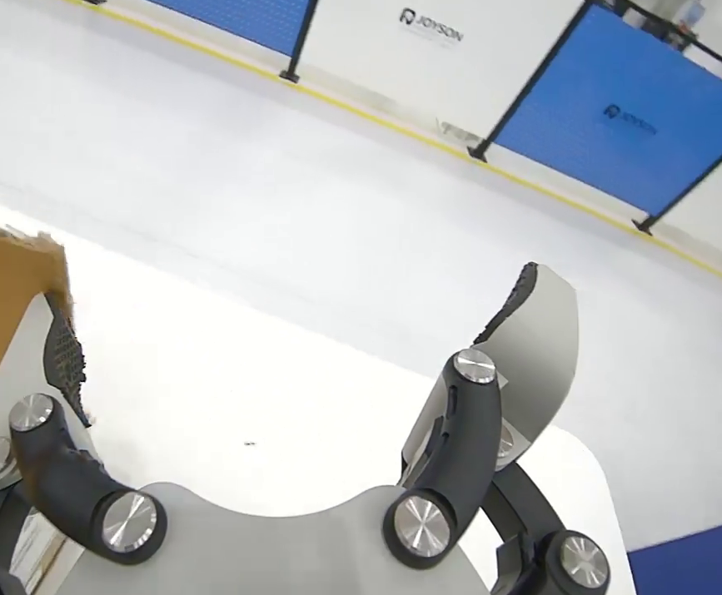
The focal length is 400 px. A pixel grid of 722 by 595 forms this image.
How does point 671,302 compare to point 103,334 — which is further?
point 671,302

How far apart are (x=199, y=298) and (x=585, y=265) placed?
2455 mm

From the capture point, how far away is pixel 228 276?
1.300 m

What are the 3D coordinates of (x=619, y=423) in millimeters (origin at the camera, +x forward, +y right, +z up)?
(1737, 985, -498)

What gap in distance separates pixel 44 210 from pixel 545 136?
9.413 ft

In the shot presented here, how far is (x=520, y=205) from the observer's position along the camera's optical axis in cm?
259.3

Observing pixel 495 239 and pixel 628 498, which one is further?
pixel 495 239

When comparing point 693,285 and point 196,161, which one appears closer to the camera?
point 196,161

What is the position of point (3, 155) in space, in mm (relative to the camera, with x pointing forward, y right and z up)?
(1183, -1289, 496)

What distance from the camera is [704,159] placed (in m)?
2.809

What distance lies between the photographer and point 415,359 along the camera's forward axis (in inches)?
57.03

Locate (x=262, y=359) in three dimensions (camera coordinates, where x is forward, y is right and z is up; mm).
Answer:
(446, -118, -74)

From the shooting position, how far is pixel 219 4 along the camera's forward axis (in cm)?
218.5

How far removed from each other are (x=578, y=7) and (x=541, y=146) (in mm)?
839

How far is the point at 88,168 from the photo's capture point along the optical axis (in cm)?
131.1

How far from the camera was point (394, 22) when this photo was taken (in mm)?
2264

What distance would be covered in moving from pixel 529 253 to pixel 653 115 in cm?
138.0

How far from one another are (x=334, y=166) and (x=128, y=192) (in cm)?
99.8

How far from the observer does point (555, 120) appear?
266.6 cm

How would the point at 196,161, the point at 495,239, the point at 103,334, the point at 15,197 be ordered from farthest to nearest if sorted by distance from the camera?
the point at 495,239
the point at 196,161
the point at 15,197
the point at 103,334

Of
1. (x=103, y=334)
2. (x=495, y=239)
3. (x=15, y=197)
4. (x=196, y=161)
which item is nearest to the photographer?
(x=103, y=334)

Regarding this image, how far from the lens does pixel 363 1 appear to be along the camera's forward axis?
7.162 ft

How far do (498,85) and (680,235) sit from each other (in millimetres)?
1894
